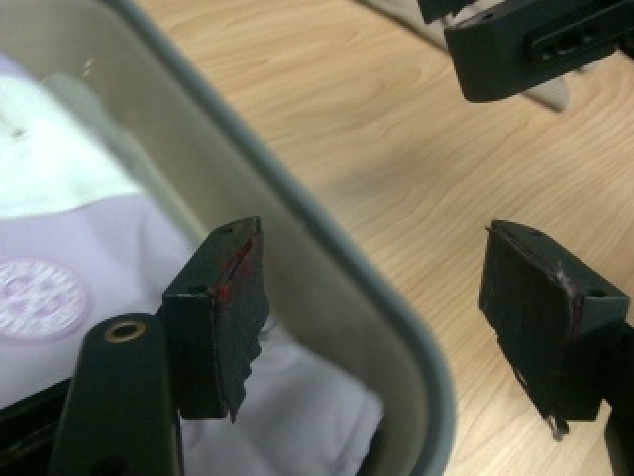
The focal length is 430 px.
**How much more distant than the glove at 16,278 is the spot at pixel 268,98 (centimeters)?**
~18.0 centimeters.

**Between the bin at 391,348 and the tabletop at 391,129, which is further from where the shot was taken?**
The tabletop.

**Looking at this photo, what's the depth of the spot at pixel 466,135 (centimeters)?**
~33.8 centimeters.

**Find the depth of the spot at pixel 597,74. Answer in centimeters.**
~43.6 centimeters.

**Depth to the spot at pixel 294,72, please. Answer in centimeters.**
~33.5 centimeters.

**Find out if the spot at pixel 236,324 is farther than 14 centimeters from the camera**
No.

